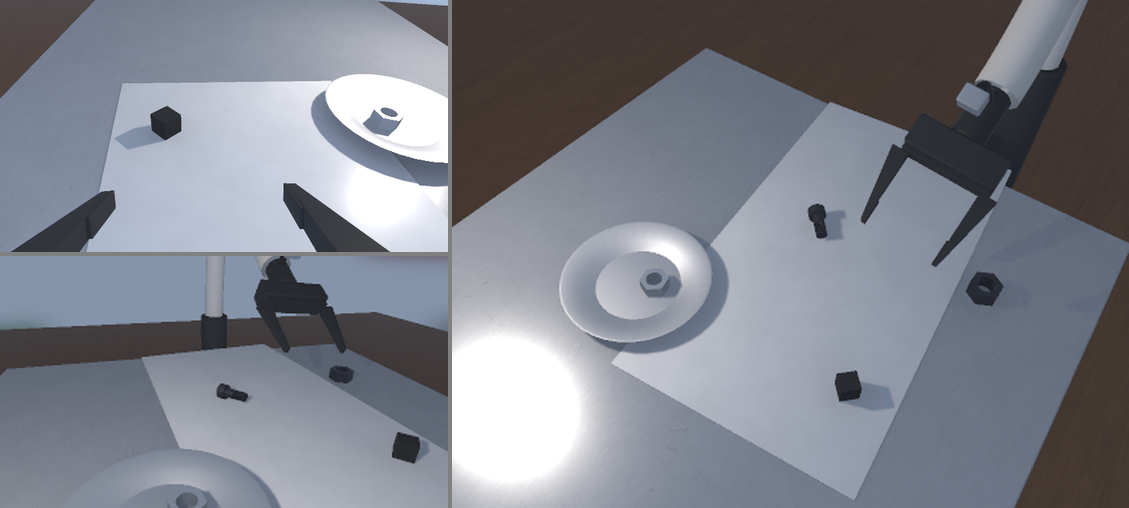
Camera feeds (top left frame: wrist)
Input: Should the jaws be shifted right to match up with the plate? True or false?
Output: True
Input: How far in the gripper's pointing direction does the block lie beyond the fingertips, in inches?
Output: 6.1
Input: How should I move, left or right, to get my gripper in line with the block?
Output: left
